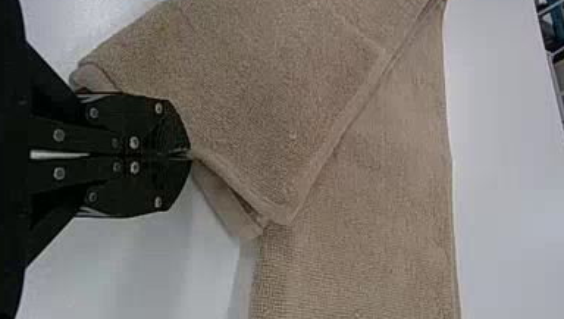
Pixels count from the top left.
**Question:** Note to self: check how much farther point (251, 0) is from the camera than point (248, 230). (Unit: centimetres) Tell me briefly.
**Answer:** With point (248, 230) set to zero depth, point (251, 0) sits at 5.4 cm.

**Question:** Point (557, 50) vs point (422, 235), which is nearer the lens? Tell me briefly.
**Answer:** Looking at point (557, 50) and point (422, 235), the camera sits closer to point (422, 235).

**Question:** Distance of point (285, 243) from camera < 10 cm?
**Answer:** No.

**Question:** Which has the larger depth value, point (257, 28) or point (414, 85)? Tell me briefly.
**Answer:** Comparing how far point (257, 28) and point (414, 85) are from the camera, the farther is point (414, 85).

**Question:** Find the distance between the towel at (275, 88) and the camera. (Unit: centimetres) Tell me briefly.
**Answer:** The distance from the camera to the towel at (275, 88) is 23.7 cm.

